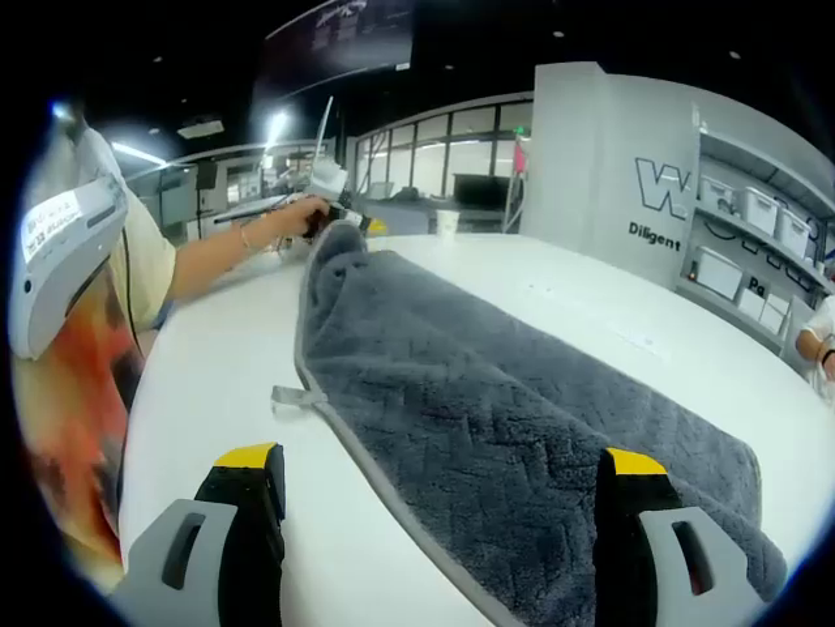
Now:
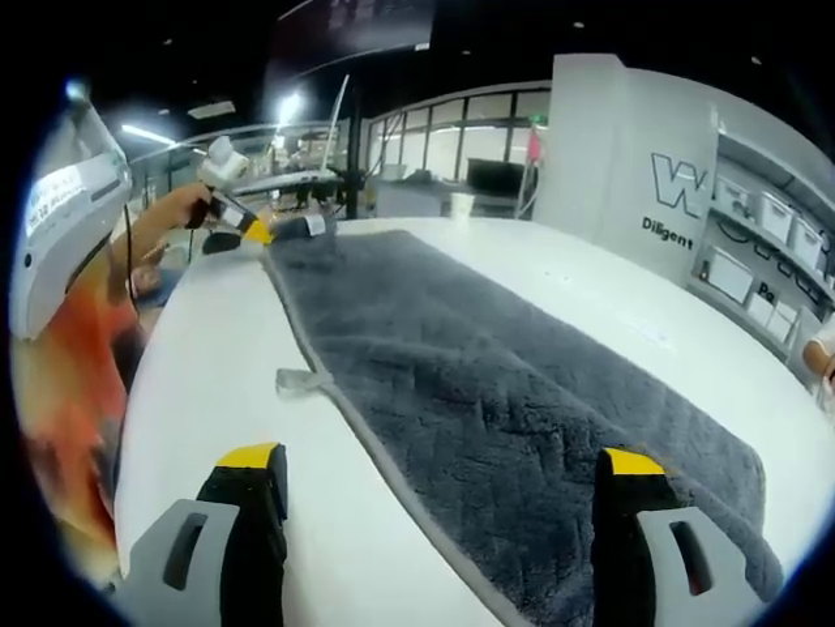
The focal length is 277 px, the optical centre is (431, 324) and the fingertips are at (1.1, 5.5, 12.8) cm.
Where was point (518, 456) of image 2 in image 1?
[504, 467]
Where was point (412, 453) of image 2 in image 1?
[403, 468]
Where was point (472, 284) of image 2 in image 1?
[457, 301]
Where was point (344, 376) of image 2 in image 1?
[338, 395]
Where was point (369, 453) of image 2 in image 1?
[361, 468]
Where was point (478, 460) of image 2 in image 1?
[464, 472]
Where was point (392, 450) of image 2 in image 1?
[383, 464]
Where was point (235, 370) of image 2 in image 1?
[233, 388]
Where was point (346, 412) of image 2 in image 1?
[338, 429]
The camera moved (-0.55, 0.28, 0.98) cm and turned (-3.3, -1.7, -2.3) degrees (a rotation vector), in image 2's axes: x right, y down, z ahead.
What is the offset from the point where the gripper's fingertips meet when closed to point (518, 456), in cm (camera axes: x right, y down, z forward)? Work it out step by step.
Same point in image 1: (504, 467)
Lens distortion: too large to triangulate
Estimated depth ~ 14.2 cm
Right of the camera ~ 5.0 cm
Down from the camera ~ 7.6 cm
Offset = (right, down, depth) - fingertips = (5.0, 7.6, 14.2) - (1.1, 5.5, 12.8) = (3.9, 2.1, 1.4) cm
Between the fingers? no
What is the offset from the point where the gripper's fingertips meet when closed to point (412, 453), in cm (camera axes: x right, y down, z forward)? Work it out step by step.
Same point in image 1: (403, 468)
Lens distortion: small
Corrected for the turn = (403, 468) rotated by (3.3, 1.7, 2.3) degrees = (407, 447)
Shift in y = 447 - 453 = -6 px, too small to triangulate
Estimated depth ~ 14.1 cm
Right of the camera ~ -1.0 cm
Down from the camera ~ 7.1 cm
Offset = (right, down, depth) - fingertips = (-1.0, 7.1, 14.1) - (1.1, 5.5, 12.8) = (-2.1, 1.6, 1.3) cm
Between the fingers? maybe
